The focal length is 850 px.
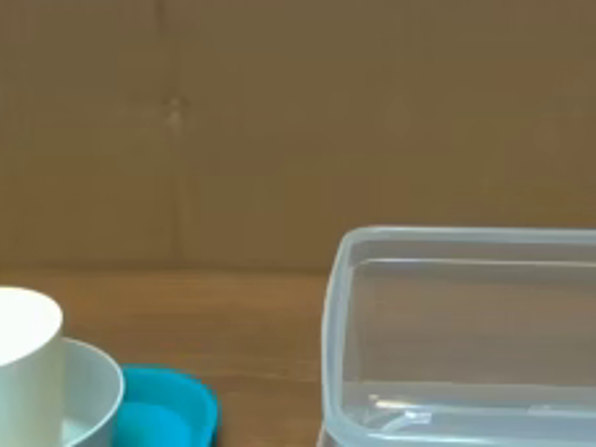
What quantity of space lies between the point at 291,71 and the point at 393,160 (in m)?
0.093

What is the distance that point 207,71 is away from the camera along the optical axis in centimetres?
59.0

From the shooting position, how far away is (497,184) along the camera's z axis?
1.965ft

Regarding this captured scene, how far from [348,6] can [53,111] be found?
0.221 m

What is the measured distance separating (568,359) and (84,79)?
1.222ft

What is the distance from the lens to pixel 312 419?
0.454 m

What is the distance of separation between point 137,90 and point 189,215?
9.8 cm

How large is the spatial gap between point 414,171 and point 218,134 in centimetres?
14.0

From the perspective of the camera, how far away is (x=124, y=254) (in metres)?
0.650

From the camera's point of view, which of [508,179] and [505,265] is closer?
[505,265]

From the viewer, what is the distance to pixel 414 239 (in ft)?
1.374

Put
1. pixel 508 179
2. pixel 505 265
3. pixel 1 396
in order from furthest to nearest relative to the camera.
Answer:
pixel 508 179 → pixel 505 265 → pixel 1 396

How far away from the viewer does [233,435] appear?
438 millimetres

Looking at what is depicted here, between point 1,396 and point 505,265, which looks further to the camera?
point 505,265

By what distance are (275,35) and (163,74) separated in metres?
0.083

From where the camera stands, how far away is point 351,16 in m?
0.567

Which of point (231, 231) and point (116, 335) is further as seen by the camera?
point (231, 231)

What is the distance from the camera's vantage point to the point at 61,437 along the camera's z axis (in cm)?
36.2

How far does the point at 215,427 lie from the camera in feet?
1.382

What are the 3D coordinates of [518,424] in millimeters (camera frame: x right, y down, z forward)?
(114, 105, 434)

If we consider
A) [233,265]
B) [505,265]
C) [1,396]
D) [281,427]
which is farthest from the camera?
[233,265]

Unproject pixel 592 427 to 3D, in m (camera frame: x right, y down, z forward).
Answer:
(0.151, 0.105, 0.430)

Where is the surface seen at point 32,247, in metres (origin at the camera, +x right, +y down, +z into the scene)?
(-0.207, 0.019, 0.657)
